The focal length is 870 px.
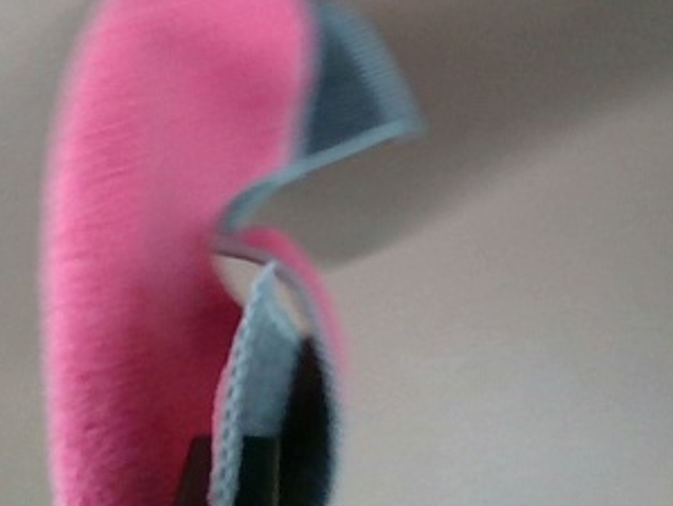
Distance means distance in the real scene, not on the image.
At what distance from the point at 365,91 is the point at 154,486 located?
0.591 ft

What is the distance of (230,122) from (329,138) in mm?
84

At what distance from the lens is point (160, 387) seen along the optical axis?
0.169 metres

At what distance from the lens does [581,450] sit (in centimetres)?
41.7

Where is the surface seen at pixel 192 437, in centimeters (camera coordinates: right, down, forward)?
(-2.6, 3.3, 15.8)

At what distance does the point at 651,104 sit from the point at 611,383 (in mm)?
136

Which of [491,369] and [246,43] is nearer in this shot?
[246,43]

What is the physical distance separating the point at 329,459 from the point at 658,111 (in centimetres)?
20.9

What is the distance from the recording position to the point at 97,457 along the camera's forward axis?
158 millimetres

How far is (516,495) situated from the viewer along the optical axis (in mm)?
436

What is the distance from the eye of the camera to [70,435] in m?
0.162

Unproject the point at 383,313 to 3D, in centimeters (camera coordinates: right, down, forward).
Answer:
(1.9, 2.5, 36.9)

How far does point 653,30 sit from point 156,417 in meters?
0.220

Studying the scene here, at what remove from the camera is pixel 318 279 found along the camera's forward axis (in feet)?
1.172

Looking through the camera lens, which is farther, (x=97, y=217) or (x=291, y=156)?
(x=291, y=156)

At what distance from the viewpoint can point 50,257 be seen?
7.16 inches

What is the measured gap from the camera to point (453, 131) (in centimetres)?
31.8

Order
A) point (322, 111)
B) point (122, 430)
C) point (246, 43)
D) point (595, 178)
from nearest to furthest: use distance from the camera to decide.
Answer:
point (122, 430) < point (246, 43) < point (322, 111) < point (595, 178)

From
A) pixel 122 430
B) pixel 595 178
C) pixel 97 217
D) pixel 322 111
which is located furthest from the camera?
pixel 595 178

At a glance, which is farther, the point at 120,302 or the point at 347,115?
the point at 347,115

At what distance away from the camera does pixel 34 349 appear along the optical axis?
38.3 centimetres

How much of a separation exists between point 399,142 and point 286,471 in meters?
0.182

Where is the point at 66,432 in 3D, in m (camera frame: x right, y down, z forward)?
(-0.050, 0.033, 0.162)
